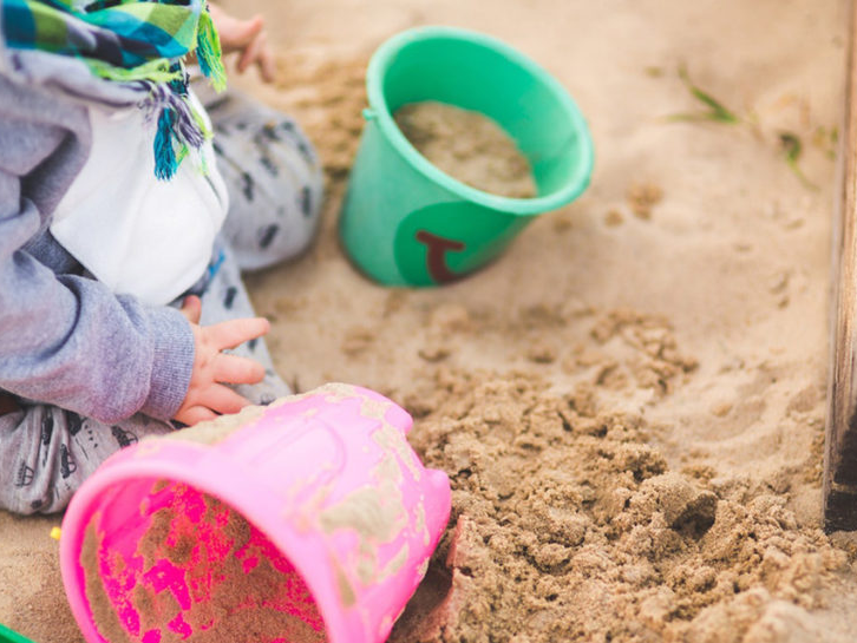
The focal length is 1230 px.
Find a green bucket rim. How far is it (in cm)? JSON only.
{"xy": [439, 175], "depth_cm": 82.9}
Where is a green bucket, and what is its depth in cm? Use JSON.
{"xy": [431, 201], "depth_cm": 85.3}
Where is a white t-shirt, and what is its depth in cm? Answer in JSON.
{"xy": [139, 211], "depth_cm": 74.2}
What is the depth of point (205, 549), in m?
0.738
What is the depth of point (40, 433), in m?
0.771
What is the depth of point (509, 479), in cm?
77.2
